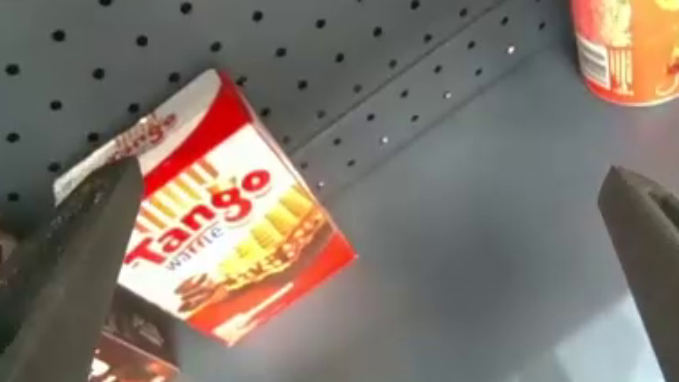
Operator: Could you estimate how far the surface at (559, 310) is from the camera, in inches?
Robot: 11.8 in.
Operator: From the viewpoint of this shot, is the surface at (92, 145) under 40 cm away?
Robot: Yes.
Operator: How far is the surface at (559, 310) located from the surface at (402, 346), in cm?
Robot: 8.3 cm.
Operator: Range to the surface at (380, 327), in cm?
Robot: 32.8 cm.
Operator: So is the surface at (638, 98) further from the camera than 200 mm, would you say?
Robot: Yes.
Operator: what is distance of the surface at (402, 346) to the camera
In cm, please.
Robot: 31.8 cm.
